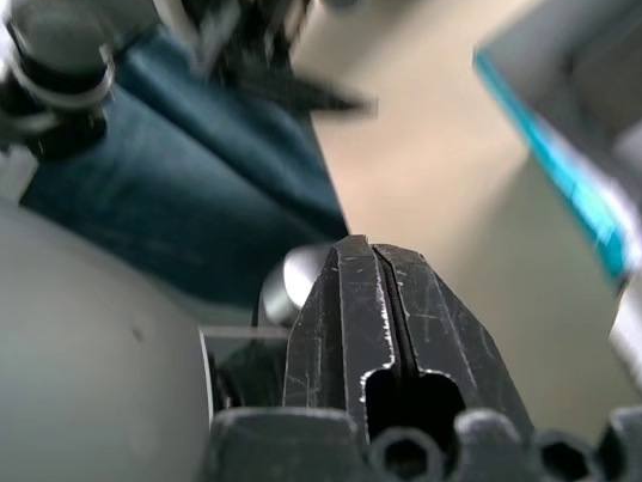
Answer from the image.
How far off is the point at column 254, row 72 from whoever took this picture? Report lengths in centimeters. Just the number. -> 24.3
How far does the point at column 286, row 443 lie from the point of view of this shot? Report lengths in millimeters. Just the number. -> 48
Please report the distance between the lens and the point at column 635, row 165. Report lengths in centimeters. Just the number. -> 19.4
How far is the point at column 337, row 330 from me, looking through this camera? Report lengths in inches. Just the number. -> 2.6
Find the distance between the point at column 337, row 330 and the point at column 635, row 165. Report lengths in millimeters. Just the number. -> 189
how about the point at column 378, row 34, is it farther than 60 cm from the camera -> no
